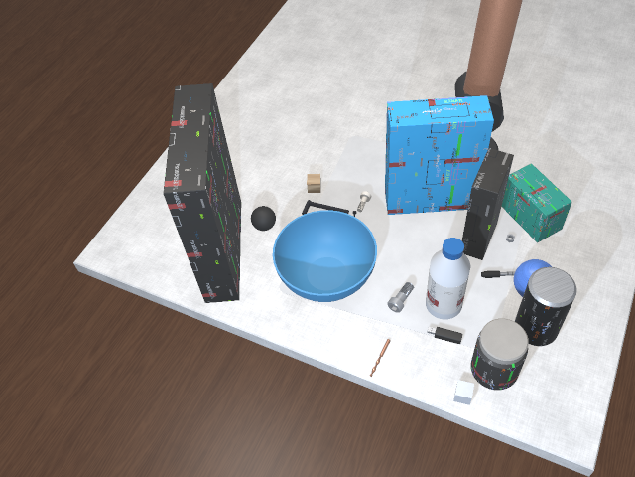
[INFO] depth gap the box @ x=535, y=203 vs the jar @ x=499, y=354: 17 centimeters.
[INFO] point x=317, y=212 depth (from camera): 109 centimeters.
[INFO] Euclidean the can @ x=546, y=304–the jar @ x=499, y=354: 10 centimeters.
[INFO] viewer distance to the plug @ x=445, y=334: 101 centimeters.
